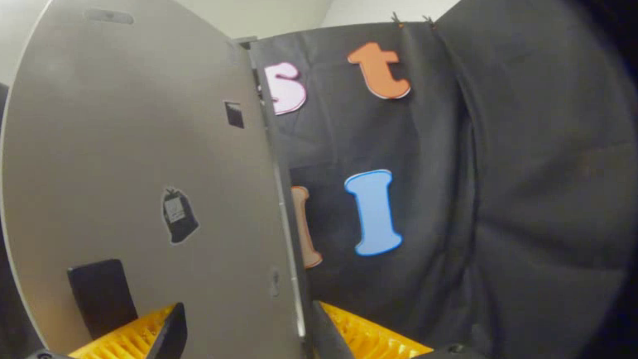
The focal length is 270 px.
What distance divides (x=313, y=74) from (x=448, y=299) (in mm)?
1038

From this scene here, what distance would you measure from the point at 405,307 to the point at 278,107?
912mm

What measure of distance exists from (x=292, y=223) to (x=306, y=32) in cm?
92.1

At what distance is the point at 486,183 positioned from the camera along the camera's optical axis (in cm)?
79.1

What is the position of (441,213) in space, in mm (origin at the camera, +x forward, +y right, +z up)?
(822, 408, -117)

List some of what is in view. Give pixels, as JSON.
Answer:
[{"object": "shoe cabinet door", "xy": [131, 164]}, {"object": "black handle block", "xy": [102, 296]}, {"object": "small dark sticker", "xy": [179, 215]}]

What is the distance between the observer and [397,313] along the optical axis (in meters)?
0.831

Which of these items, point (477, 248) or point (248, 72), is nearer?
point (248, 72)

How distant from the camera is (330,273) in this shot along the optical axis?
86.8 centimetres

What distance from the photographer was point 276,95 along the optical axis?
909 mm

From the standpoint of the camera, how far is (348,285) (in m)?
0.859

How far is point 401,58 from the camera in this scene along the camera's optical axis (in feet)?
2.892

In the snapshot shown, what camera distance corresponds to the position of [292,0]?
1846 millimetres

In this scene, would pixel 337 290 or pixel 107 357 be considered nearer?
pixel 107 357

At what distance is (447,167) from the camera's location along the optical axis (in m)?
0.824

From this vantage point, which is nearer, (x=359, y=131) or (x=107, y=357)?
(x=107, y=357)

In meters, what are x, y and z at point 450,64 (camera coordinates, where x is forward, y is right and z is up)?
(0.857, 0.529, 0.494)

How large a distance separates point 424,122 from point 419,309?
73.1 cm
